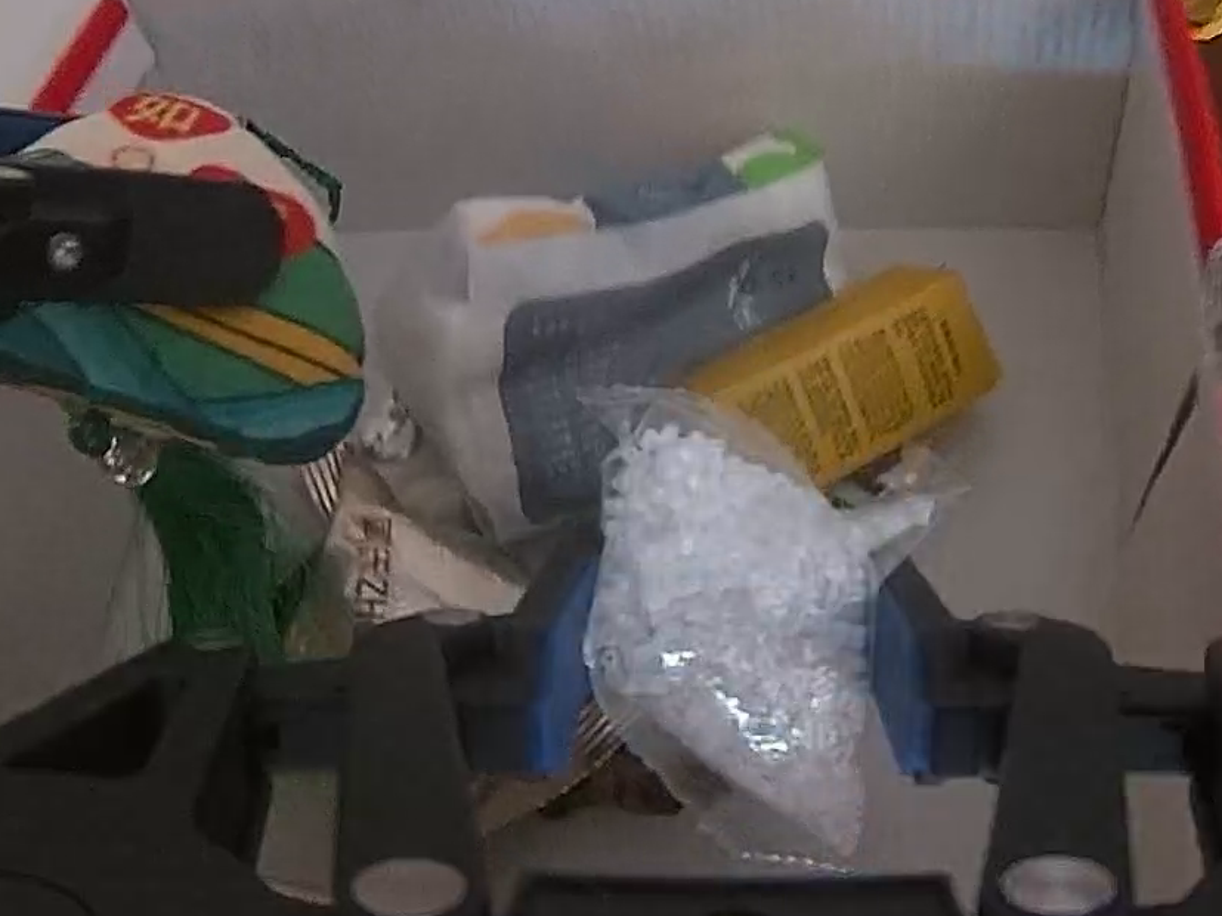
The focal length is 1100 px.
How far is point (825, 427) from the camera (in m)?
0.247
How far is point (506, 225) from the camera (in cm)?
22.7
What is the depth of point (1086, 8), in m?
0.248
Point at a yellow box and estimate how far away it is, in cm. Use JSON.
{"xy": [896, 356], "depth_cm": 25.2}
